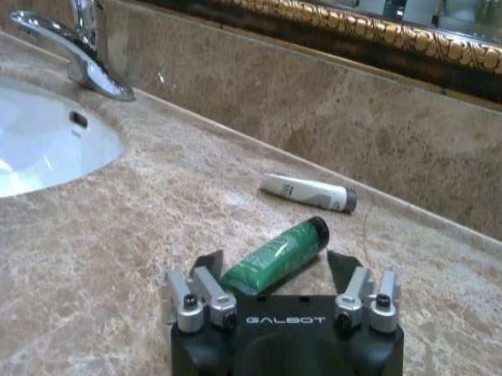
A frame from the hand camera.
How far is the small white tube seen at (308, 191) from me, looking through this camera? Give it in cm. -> around 33.4 cm
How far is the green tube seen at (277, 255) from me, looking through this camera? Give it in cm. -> around 21.4 cm
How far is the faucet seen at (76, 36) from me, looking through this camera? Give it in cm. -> around 46.8 cm
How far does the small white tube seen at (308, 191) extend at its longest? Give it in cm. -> around 11.5 cm
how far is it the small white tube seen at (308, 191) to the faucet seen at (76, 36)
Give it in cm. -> around 42.4 cm
